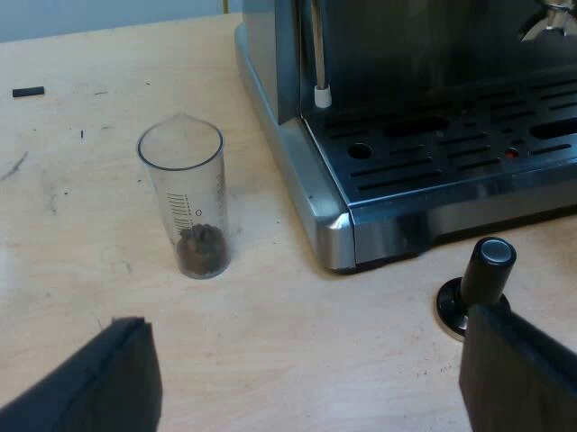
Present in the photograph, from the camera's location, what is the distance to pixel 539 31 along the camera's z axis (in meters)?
0.404

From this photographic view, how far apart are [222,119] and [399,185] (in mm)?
223

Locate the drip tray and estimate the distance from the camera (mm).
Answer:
(451, 153), 420 mm

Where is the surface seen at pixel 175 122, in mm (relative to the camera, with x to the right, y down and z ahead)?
(-78, -69, 354)

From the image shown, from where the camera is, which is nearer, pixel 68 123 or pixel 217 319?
pixel 217 319

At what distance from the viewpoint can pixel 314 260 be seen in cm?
41.9

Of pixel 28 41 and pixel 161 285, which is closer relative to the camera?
pixel 161 285

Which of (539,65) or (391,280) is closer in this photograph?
(391,280)

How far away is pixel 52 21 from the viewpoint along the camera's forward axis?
43.27 inches

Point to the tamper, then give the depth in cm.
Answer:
(482,270), 33.4 cm

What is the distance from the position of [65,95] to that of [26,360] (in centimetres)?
31.2

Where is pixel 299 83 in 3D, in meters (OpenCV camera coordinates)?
(0.003, -0.115, 0.428)

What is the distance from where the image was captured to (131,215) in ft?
1.484

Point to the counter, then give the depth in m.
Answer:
[81,189], 0.474 m

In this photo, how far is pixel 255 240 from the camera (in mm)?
433

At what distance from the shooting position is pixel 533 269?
1.357ft

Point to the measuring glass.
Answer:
[185,202]

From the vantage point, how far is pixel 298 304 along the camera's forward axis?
391 millimetres

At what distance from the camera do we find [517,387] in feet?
0.312

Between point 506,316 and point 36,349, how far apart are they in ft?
1.123

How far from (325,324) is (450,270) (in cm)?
10.7

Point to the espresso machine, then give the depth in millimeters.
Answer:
[270, 99], 459 millimeters
